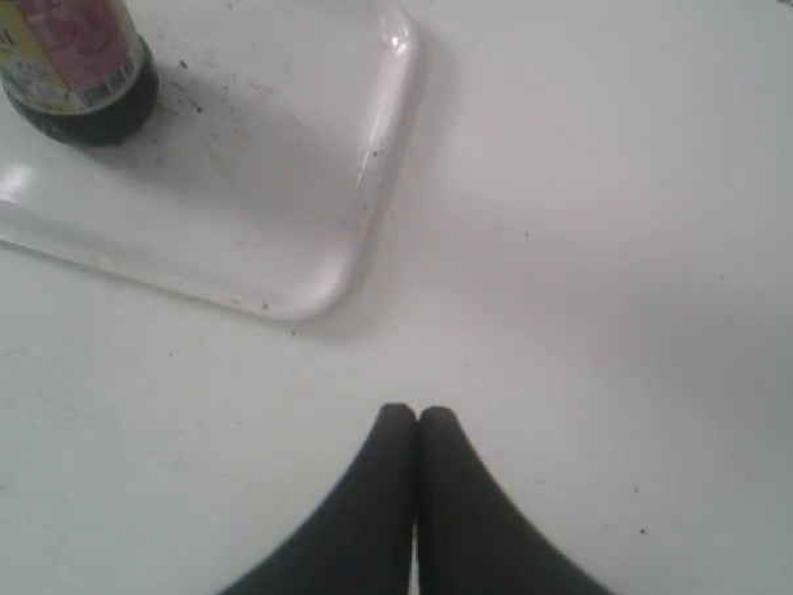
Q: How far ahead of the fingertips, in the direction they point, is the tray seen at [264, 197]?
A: Roughly 22.5 cm.
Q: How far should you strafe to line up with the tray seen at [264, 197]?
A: For the tray seen at [264, 197]: 7.5 cm left.
